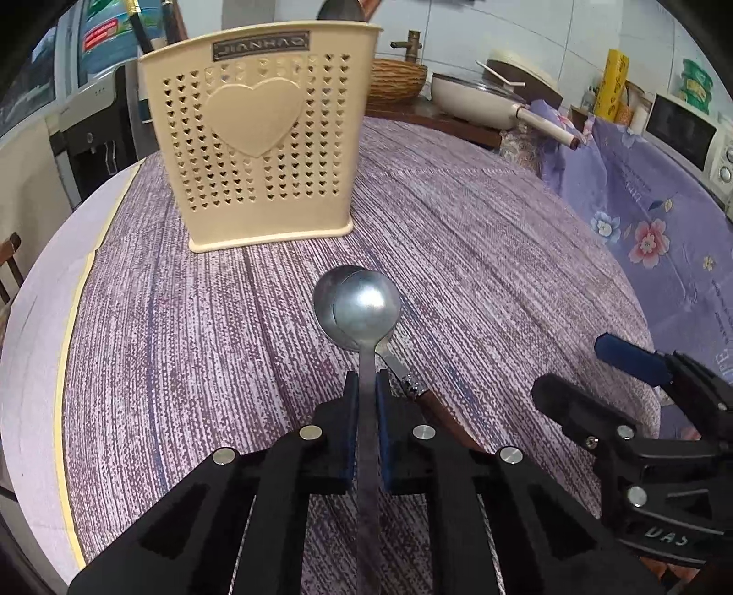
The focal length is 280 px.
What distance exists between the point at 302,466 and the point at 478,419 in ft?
0.31

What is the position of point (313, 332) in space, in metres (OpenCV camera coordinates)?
(-0.029, 0.014, 0.150)

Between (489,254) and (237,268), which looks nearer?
(237,268)

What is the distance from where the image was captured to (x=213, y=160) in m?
0.14

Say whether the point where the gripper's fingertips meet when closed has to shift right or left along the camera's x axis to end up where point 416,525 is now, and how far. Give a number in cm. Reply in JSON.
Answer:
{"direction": "right", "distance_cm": 2.1}

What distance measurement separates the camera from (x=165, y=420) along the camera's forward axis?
10.5 centimetres

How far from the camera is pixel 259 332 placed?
14.6 cm

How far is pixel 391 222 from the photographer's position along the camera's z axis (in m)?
0.22

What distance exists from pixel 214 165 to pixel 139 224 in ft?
0.49

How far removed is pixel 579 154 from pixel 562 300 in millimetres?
682

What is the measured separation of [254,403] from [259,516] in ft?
0.27

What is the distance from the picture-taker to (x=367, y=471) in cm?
10.4

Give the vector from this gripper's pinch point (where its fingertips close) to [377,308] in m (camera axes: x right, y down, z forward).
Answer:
(0.005, -0.034, 0.008)

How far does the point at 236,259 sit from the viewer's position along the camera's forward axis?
181 millimetres

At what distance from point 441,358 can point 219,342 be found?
0.12 metres

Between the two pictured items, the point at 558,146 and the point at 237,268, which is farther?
the point at 558,146

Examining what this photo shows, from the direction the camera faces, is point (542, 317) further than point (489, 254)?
No

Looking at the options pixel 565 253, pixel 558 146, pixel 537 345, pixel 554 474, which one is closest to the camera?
pixel 554 474

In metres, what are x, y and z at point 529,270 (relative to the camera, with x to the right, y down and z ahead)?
(0.136, -0.031, 0.207)

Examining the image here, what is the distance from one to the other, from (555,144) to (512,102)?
0.15 metres

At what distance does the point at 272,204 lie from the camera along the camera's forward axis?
17.3cm

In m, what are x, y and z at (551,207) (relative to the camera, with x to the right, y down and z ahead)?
(0.255, -0.139, 0.311)

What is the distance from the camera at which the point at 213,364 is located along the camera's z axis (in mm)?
130

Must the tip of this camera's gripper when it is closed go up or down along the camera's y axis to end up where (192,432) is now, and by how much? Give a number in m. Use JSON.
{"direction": "down", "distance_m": 0.025}

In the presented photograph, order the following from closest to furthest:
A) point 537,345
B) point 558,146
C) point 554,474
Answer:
1. point 554,474
2. point 537,345
3. point 558,146

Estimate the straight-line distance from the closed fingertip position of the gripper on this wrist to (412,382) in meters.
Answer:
0.02

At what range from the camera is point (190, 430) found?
105 mm
